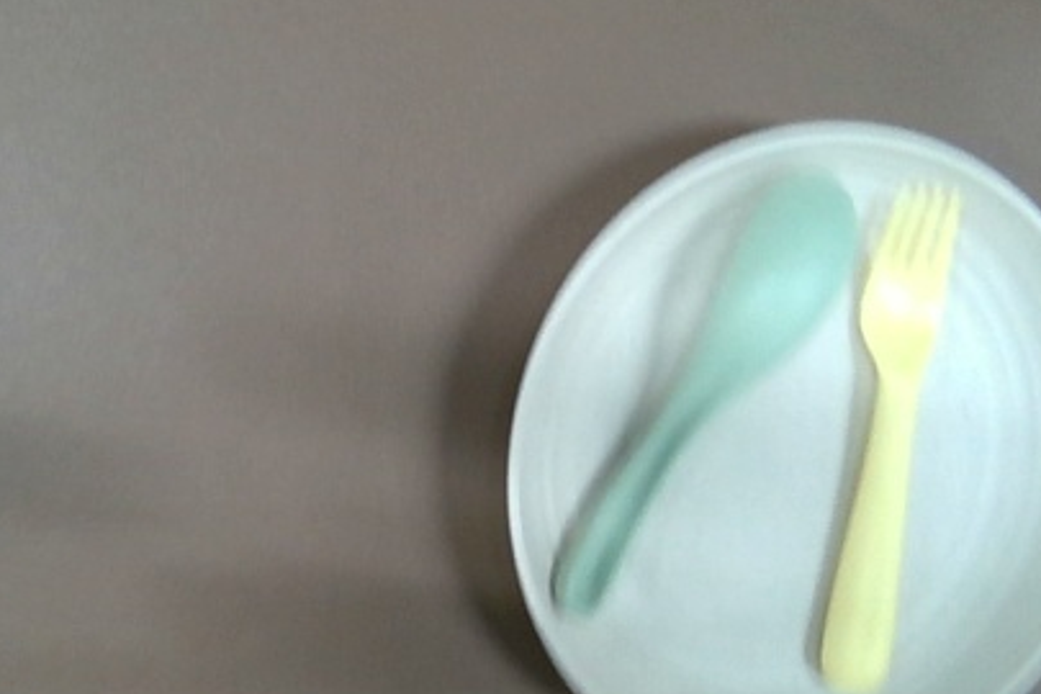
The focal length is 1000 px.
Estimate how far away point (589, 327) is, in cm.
30.1
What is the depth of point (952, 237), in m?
0.31
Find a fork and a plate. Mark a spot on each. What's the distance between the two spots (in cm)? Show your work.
Fork: at (906, 289), depth ≈ 31.4 cm
Plate: at (700, 638), depth ≈ 31.8 cm
Offset in the image plane ≈ 12.9 cm
Depth offset = 31.8 - 31.4 = 0.4 cm
Distance = √(offset in the image plane² + depth offset²) = √(12.9² + 0.4²) = 12.9 cm
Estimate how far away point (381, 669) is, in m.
0.30
